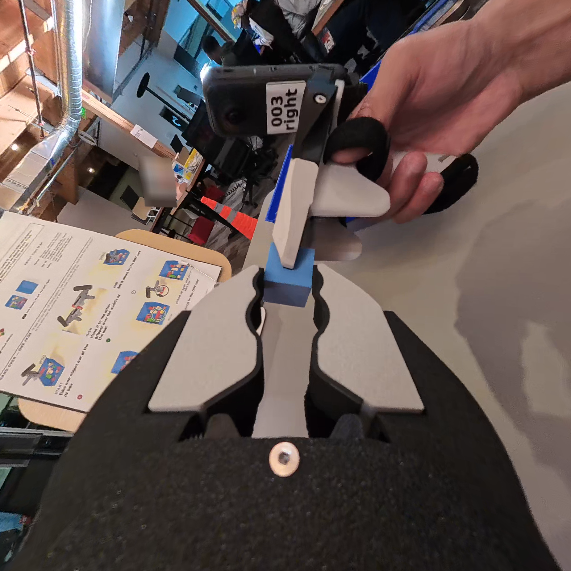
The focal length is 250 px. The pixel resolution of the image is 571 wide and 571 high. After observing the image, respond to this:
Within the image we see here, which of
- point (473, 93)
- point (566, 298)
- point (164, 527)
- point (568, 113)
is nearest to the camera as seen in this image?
point (164, 527)

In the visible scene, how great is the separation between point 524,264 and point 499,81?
0.157m

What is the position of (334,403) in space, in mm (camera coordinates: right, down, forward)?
(14, 32, 69)

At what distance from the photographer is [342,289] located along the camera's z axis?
4.15 inches

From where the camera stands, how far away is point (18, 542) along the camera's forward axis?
2.977 m

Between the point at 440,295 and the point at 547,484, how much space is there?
0.162 m

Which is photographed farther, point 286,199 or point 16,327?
point 16,327

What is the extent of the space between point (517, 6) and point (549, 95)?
22.3 cm

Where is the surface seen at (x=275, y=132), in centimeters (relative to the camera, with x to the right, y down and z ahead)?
(-0.8, -13.2, 21.4)

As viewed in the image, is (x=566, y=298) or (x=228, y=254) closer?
(x=566, y=298)

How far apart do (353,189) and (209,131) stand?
300.4 cm

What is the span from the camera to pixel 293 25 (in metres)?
1.698

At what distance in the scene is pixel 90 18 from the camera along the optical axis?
360.5cm

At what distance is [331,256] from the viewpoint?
0.586ft

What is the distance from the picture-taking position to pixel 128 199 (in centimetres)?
386.0

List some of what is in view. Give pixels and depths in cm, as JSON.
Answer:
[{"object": "worktop", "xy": [473, 343], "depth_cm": 23.0}, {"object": "instruction sheet", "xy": [72, 304], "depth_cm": 42.2}, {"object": "blue cube", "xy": [289, 283], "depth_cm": 12.7}]

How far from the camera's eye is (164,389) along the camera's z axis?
67 mm

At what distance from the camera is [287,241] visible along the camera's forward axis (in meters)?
0.125
